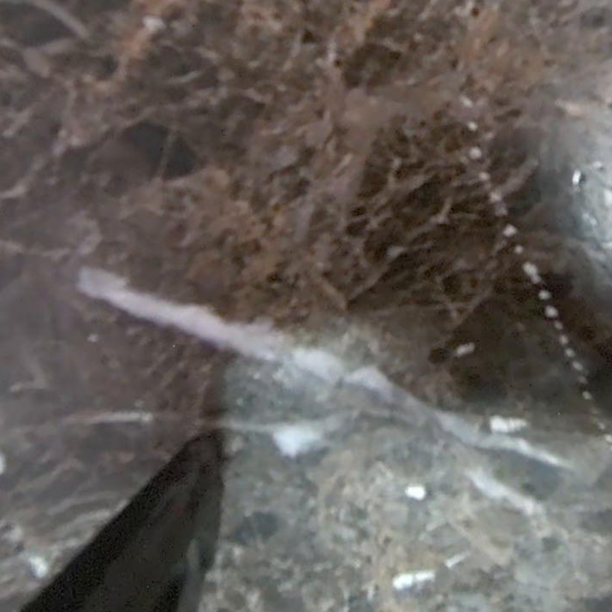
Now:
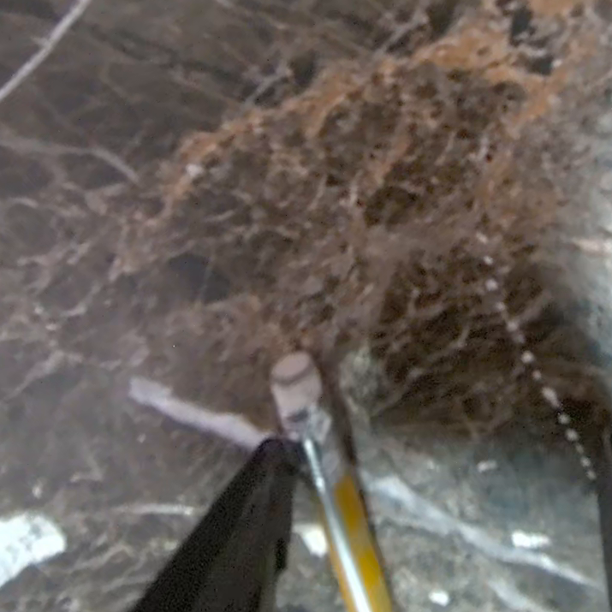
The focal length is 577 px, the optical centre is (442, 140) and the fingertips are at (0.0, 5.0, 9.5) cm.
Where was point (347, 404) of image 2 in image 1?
[323, 288]
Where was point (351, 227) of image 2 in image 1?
[328, 90]
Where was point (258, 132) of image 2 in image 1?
out of view
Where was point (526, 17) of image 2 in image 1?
out of view
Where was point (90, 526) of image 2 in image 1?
[34, 442]
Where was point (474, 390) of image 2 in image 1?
[455, 268]
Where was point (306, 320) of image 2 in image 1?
[278, 196]
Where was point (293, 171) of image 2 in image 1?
[265, 26]
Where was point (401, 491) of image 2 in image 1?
[377, 381]
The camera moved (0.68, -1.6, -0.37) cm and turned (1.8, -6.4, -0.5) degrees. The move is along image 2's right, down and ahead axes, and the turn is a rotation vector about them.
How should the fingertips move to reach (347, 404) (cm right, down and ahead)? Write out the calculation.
In image 1: (323, 288)
Lens distortion: small
Without the rotation = (323, 288) rotated by (-1.8, 6.4, 0.5) degrees = (387, 304)
Disparity in y = 304 - 404 = -100 px
Pixels from centre = 304 - 140 = 164 px
Depth = (focal length * move down - pixels from centre * move ahead) / disparity = (577 * (-1.6) - 164 * (-0.37)) / (-100) = (-923.2 - (-60.68)) / (-100) = -862.52 / (-100) = 8.6 cm
Right of the camera: about -1.4 cm
Down from the camera: about 3.7 cm
From the fingertips = (right, down, depth) - fingertips = (-1.4, 3.7, 8.6) - (0.0, 5.0, 9.5) = (-1.4, -1.3, -0.9) cm
Would closing now pinch that exact spot? maybe
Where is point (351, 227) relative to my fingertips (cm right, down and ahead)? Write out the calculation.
In image 1: (328, 90)
Lens distortion: small
Without the rotation = (328, 90) rotated by (-1.8, 6.4, 0.5) degrees = (394, 108)
Disparity in y = 108 - 227 = -119 px
Pixels from centre = 108 - 140 = -32 px
Depth = (focal length * move down - pixels from centre * move ahead) / disparity = (577 * (-1.6) - (-32) * (-0.37)) / (-119) = (-923.2 - 11.84) / (-119) = -935.04 / (-119) = 7.9 cm
Right of the camera = (x - centre x) * depth / focal length = (351 - 442) * 7.9 / 577 = -1.2 cm
Down from the camera = (y - centre y) * depth / focal length = (227 - 140) * 7.9 / 577 = 1.2 cm
From the fingertips = (right, down, depth) - fingertips = (-1.2, 1.2, 7.9) - (0.0, 5.0, 9.5) = (-1.2, -3.8, -1.6) cm
Would closing now pinch that exact spot? no
